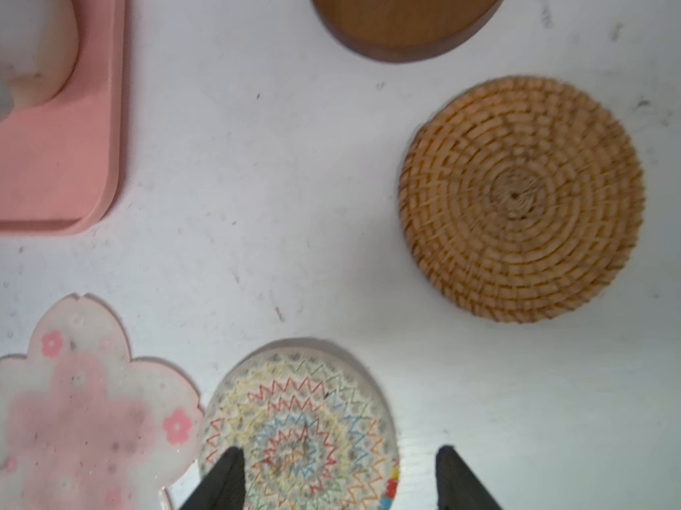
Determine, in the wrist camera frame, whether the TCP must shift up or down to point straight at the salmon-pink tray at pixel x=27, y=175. Up
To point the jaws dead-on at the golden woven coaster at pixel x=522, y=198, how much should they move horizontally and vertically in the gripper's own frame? Right 8.7 cm, up 4.6 cm
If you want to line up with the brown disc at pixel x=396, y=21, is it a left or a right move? Right
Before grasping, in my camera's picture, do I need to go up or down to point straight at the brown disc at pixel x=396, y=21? Up
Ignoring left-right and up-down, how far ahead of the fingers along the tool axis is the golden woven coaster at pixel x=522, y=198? 9.2 cm
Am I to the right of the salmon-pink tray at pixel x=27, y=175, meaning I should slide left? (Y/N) Y
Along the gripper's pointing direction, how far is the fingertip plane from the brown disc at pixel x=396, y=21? 13.4 cm
